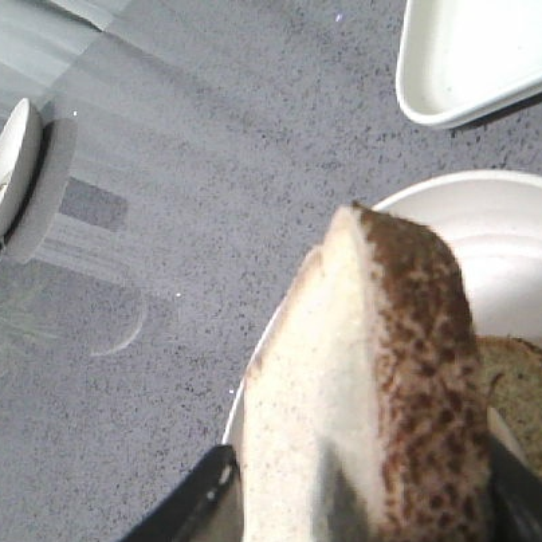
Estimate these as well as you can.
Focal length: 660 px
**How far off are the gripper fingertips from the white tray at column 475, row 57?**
8.0 in

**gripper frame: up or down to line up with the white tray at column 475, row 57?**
up

